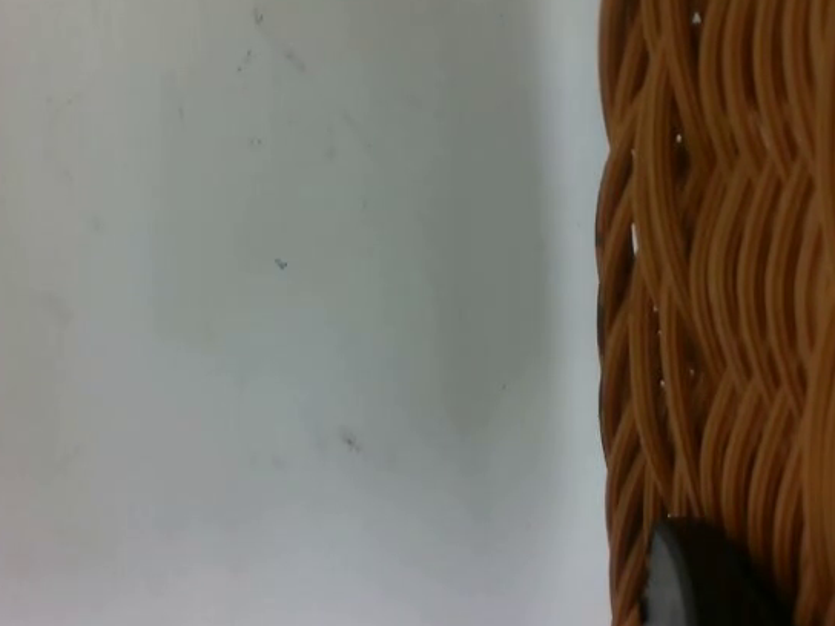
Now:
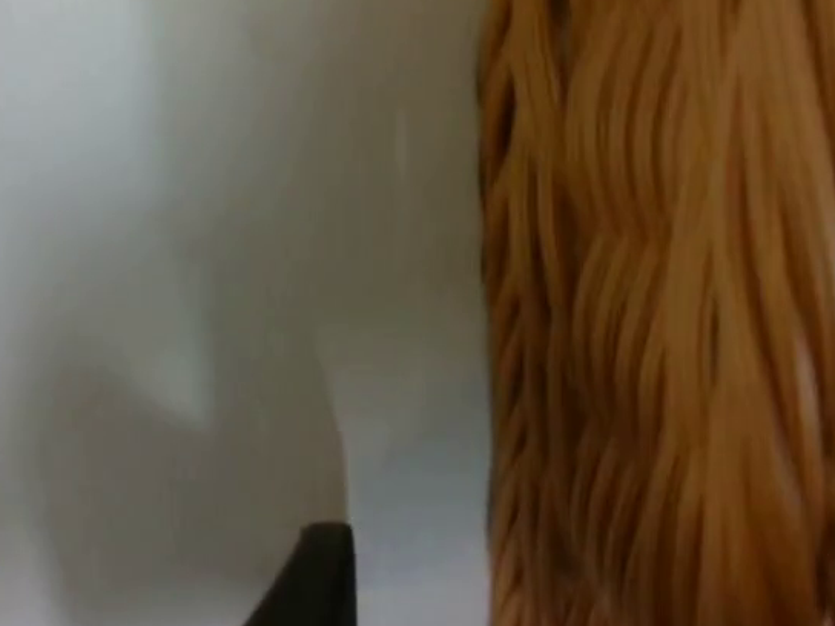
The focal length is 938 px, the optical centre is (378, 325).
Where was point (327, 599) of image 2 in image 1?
on the gripper
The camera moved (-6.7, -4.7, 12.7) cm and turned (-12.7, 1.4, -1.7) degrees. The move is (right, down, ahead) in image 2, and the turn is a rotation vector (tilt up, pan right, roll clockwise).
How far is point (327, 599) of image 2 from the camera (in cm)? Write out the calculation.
In image 1: it moves with the camera, so can't triangulate
Estimated depth ~ 12.5 cm
